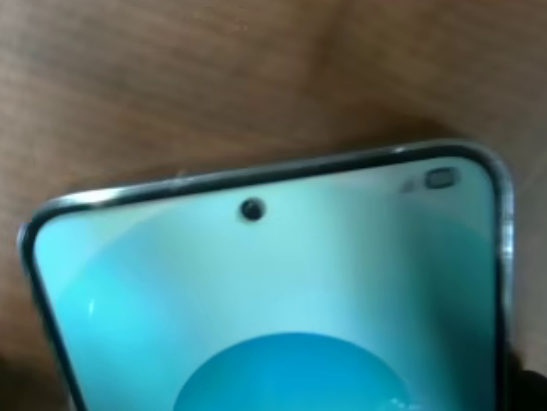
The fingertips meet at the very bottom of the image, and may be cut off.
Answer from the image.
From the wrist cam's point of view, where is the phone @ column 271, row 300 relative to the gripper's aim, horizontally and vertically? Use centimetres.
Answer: right: 0.5 centimetres, up: 2.0 centimetres
